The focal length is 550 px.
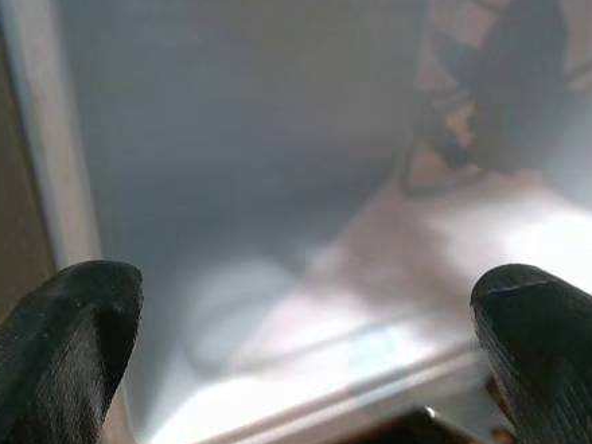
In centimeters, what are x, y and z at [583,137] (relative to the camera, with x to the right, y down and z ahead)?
(19.5, -5.7, 38.3)

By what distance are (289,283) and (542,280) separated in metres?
0.236

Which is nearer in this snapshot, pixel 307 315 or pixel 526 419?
pixel 526 419

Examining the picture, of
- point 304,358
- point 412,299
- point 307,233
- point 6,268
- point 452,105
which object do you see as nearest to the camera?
point 6,268

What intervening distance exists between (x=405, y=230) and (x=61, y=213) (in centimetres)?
27.0

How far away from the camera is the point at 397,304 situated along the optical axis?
1.014 feet

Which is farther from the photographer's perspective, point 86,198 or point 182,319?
point 182,319

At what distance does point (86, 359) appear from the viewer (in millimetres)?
75

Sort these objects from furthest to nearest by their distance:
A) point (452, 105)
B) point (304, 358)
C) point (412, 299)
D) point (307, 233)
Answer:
point (452, 105), point (307, 233), point (412, 299), point (304, 358)

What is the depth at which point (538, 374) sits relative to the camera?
0.262 feet

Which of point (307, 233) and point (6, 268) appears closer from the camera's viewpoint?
point (6, 268)

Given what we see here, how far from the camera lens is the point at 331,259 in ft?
1.126

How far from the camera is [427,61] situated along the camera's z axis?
0.424 meters

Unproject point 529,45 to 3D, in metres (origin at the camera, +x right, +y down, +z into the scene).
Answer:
(0.166, -0.126, 0.401)

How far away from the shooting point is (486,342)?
9.9 centimetres

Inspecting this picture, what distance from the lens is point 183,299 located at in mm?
300

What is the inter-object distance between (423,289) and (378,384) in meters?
0.078

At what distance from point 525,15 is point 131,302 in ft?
1.289

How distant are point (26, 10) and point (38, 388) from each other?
9.1 cm

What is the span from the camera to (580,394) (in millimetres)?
71

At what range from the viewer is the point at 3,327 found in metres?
0.068

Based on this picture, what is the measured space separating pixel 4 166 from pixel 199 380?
6.03 inches

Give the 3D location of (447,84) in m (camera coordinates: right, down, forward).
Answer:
(0.118, -0.108, 0.440)
